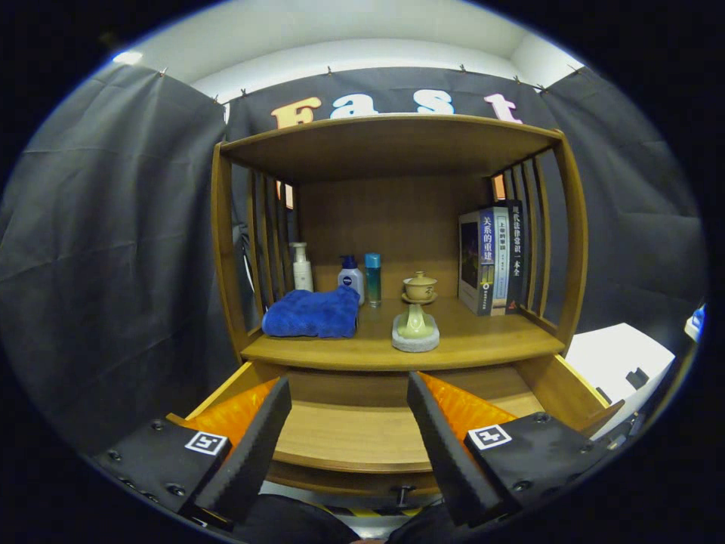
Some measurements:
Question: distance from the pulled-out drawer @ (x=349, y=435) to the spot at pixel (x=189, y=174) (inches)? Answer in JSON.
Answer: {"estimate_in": 47.8}

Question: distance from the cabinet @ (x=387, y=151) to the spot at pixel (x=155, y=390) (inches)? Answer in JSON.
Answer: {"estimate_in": 42.7}

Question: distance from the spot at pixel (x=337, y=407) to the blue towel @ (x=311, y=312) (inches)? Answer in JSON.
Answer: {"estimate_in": 7.9}

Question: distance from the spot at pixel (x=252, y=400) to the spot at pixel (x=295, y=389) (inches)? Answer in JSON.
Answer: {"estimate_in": 14.7}

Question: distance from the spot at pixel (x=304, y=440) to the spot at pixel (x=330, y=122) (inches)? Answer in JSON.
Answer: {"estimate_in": 21.4}

